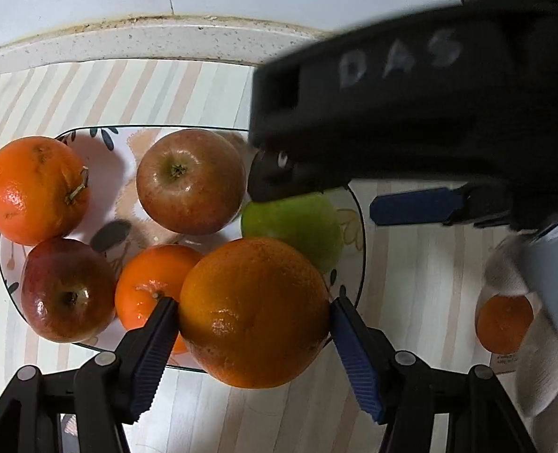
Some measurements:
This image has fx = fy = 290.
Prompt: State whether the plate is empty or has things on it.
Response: It has fruit on it.

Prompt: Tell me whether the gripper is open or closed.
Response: The gripper is partly open, with its fingers on either side of an orange fruit.

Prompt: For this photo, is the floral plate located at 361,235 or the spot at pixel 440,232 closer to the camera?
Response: floral plate located at 361,235

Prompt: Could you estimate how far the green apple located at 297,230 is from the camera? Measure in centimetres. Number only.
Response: 14.5

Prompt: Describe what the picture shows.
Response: A gripper with dark fingers is around an orange fruit at a plate of apples and other orange fruits on a striped surface.

